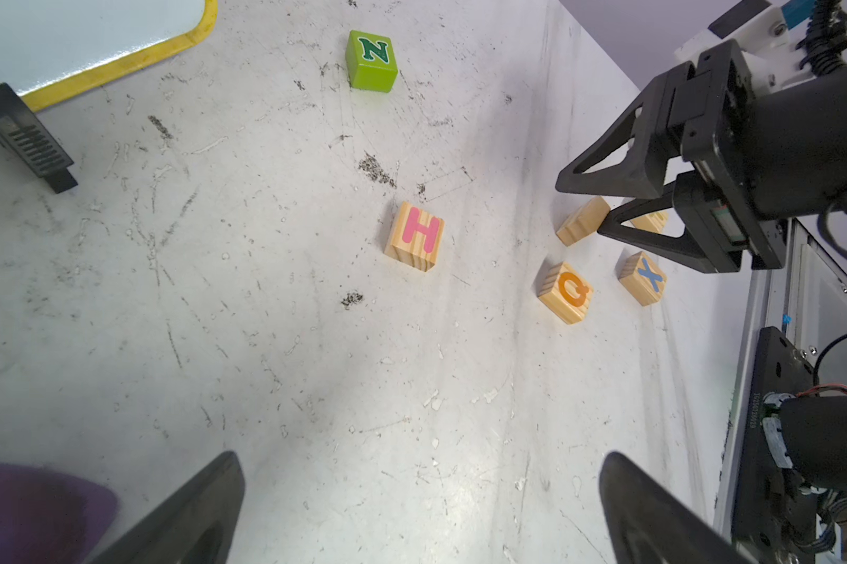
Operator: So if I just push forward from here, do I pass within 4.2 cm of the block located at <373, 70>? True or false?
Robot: false
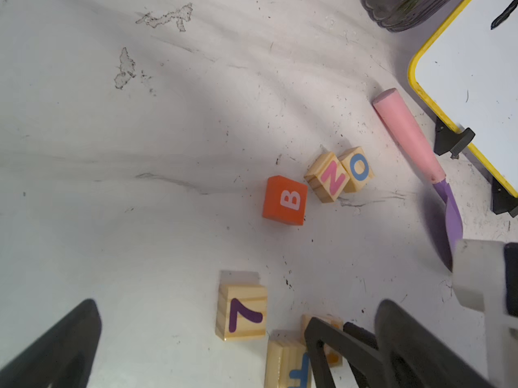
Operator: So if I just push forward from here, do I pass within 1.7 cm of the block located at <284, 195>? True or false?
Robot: false
